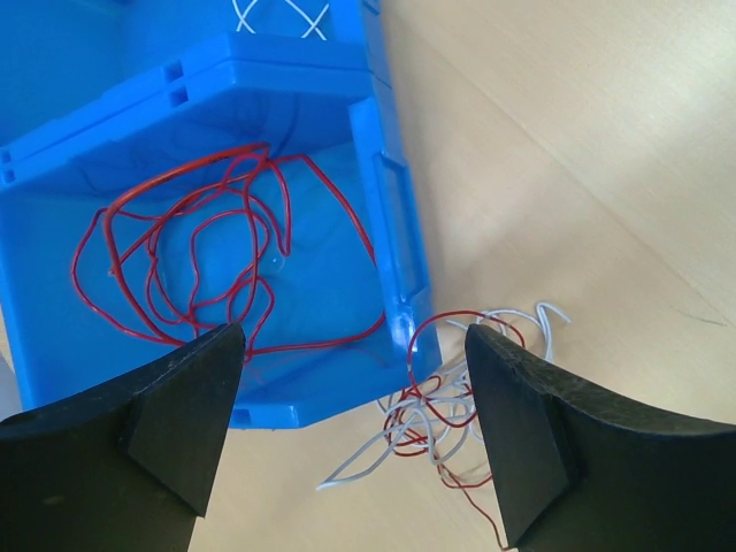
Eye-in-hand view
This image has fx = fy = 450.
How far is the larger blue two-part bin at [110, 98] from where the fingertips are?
6.5 inches

